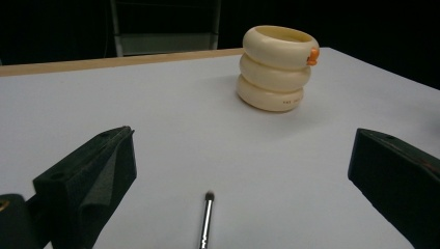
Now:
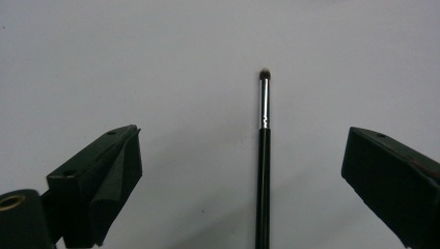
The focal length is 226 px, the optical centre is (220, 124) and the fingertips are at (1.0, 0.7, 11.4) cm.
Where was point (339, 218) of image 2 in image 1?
out of view
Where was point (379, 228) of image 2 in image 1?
out of view
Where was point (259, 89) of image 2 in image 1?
[203, 209]
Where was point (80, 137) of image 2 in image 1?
out of view
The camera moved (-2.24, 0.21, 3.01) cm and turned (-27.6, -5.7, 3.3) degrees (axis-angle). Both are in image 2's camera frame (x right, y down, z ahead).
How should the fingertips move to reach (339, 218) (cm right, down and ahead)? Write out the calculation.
Match in image 1: out of view, so can't triangulate
Estimated depth ~ 13.1 cm
Right of the camera = (x - centre x) * depth / focal length = (339 - 220) * 13.1 / 226 = 6.9 cm
Down from the camera = (y - centre y) * depth / focal length = (218 - 124) * 13.1 / 226 = 5.4 cm
Offset = (right, down, depth) - fingertips = (6.9, 5.4, 13.1) - (1.0, 0.7, 11.4) = (5.9, 4.7, 1.7) cm
Would the fingertips close on that exact spot? no
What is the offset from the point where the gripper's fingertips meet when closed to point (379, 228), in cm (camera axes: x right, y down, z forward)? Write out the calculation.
Match in image 1: out of view, so can't triangulate
Estimated depth ~ 12.9 cm
Right of the camera = (x - centre x) * depth / focal length = (379 - 220) * 12.9 / 226 = 9.1 cm
Down from the camera = (y - centre y) * depth / focal length = (228 - 124) * 12.9 / 226 = 5.9 cm
Offset = (right, down, depth) - fingertips = (9.1, 5.9, 12.9) - (1.0, 0.7, 11.4) = (8.1, 5.2, 1.5) cm
Would the fingertips close on that exact spot? no
